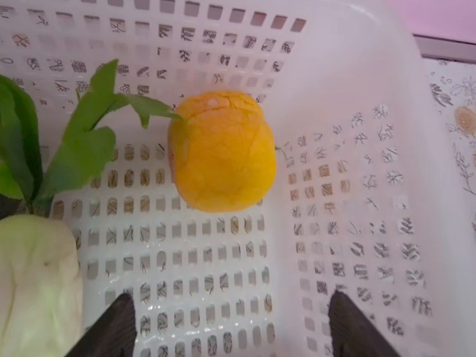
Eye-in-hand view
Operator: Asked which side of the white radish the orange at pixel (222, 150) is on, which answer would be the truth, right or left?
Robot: right
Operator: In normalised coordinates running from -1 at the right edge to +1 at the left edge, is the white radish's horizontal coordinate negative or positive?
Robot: positive
